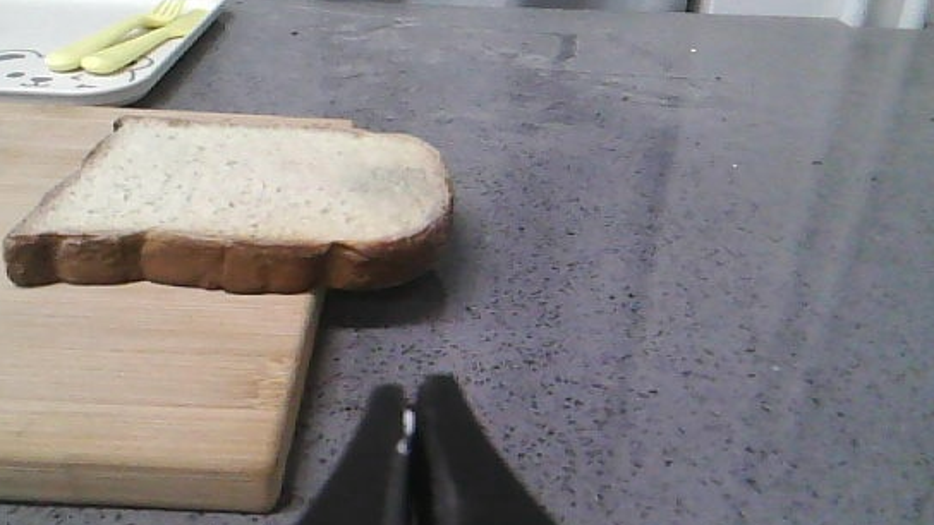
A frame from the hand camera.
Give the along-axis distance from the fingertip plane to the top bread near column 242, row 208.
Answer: 17.2 cm
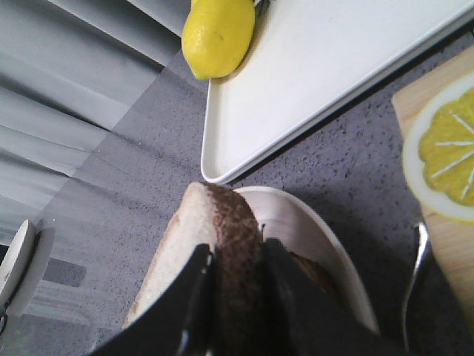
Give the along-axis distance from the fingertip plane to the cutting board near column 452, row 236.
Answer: 1.3 cm
